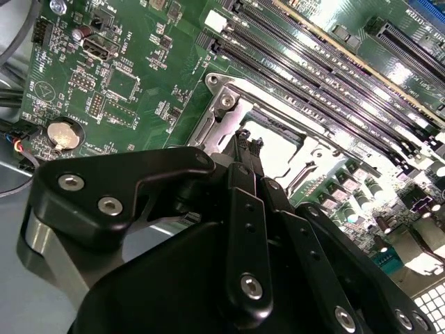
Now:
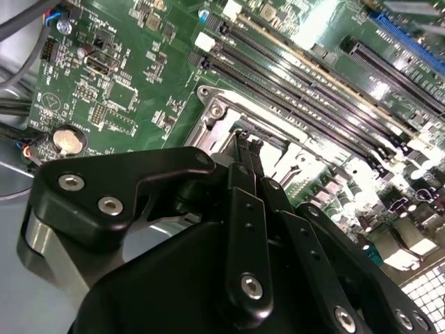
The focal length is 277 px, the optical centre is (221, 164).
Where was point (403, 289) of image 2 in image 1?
[425, 295]
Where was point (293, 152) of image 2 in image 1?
[308, 147]
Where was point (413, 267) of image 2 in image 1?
[436, 272]
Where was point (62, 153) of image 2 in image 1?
[57, 148]
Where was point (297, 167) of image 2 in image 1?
[313, 163]
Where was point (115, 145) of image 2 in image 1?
[114, 139]
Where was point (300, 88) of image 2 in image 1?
[318, 75]
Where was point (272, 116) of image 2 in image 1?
[286, 107]
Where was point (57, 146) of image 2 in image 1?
[52, 140]
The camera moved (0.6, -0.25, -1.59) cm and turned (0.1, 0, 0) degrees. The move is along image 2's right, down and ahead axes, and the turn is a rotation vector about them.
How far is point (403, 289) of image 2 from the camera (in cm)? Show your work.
Match in image 1: (425, 295)
Lens distortion: small
With the camera's turn undone = (425, 295) rotated by (-0.1, 0, 0) degrees = (425, 296)
Parallax in x = 425 - 403 = 22 px
Pixels from centre = 425 - 221 = 204 px
Depth = (focal length * move right - pixels from centre * move ahead) / parallax = (277 * 0.6 - 204 * (-1.59)) / 22 = (166.2 - (-324.36)) / 22 = 490.56 / 22 = 22.3 cm
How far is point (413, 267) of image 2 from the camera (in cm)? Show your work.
Match in image 1: (436, 272)
Lens distortion: small
With the camera's turn undone = (436, 272) rotated by (-0.1, 0, 0) degrees = (436, 273)
Parallax in x = 436 - 413 = 23 px
Pixels from centre = 436 - 221 = 215 px
Depth = (focal length * move right - pixels from centre * move ahead) / parallax = (277 * 0.6 - 215 * (-1.59)) / 23 = (166.2 - (-341.85)) / 23 = 508.05 / 23 = 22.1 cm
